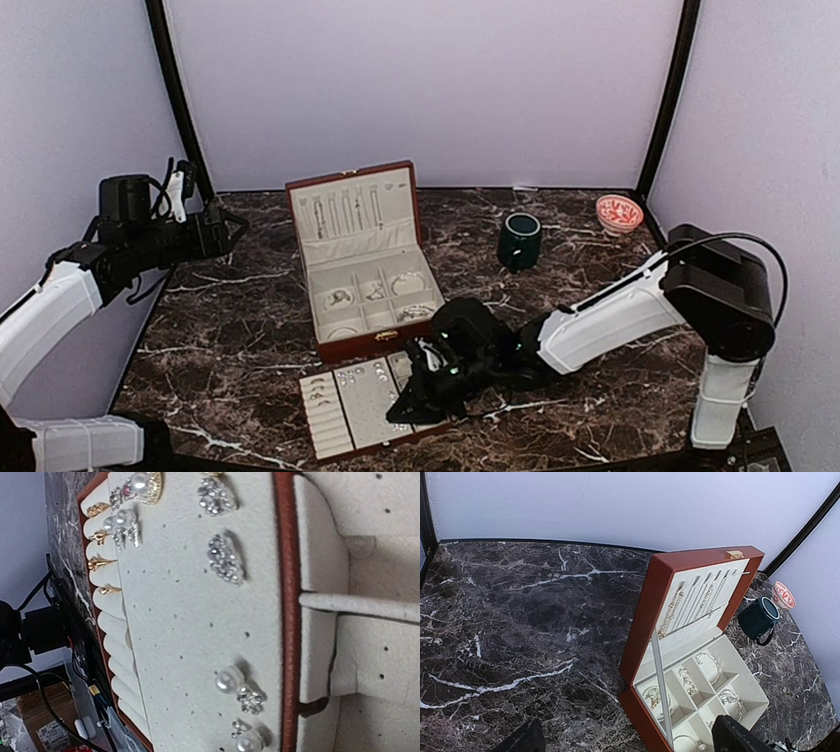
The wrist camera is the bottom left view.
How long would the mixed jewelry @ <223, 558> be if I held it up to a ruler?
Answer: 0.013 m
